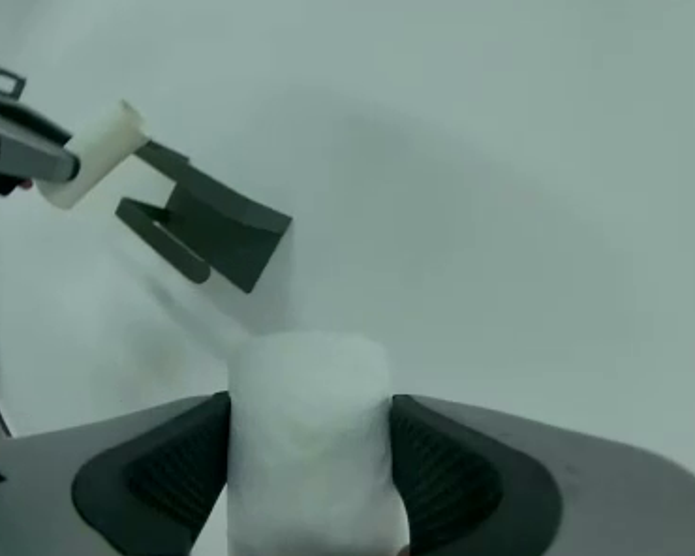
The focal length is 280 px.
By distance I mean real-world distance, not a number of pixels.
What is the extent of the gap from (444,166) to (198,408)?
0.270 m

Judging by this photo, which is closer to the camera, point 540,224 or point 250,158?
point 540,224

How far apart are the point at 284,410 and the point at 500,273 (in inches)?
9.16

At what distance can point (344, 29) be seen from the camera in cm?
26.5

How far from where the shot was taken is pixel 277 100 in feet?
0.928

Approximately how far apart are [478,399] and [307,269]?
210mm

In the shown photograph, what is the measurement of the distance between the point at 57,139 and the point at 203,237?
0.184 meters

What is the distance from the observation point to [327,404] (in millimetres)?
93

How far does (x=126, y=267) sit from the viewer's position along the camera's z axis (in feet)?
1.087

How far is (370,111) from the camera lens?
0.266m

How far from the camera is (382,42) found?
10.21 inches

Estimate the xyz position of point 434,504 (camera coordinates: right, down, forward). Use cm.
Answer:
(2.9, 7.1, 7.7)

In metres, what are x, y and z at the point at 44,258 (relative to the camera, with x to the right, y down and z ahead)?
(-0.599, -0.026, 0.376)

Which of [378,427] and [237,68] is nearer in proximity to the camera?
[378,427]

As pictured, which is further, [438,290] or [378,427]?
[438,290]

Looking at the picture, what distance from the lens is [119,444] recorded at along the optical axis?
0.052 meters

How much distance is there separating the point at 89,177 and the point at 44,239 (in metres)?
0.476

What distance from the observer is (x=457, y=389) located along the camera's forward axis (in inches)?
10.29

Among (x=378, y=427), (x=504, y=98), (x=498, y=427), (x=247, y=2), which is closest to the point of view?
(x=498, y=427)

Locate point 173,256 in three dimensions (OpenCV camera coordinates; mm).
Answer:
(-159, -18, 229)

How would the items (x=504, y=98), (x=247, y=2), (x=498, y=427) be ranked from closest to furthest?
(x=498, y=427)
(x=504, y=98)
(x=247, y=2)

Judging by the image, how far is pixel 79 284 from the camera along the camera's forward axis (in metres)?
0.353

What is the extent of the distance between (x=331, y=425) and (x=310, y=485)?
0.070ft
